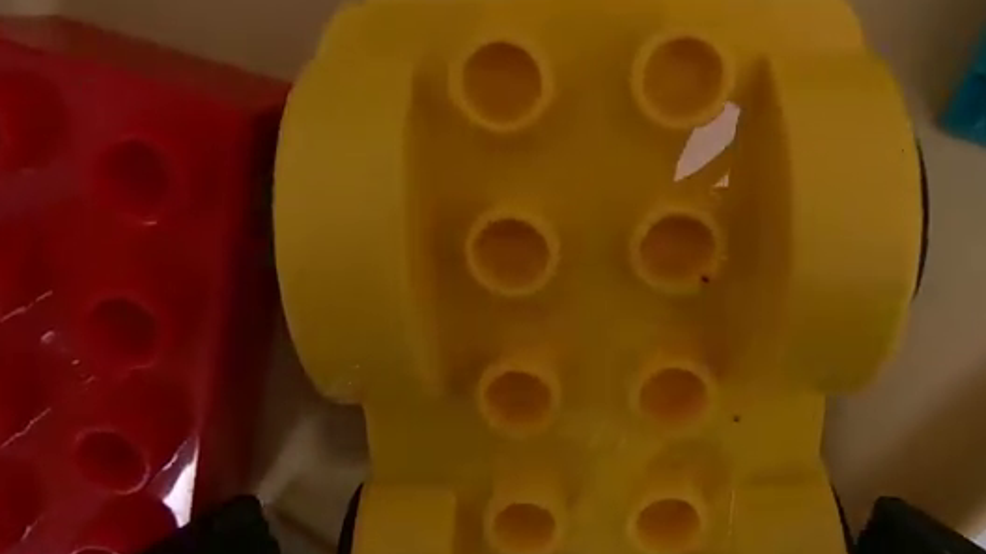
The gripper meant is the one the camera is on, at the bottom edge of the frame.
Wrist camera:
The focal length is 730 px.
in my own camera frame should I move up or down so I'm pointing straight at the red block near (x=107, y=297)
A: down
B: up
B

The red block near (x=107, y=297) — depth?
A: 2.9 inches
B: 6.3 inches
A

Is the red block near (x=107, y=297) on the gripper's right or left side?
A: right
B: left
B

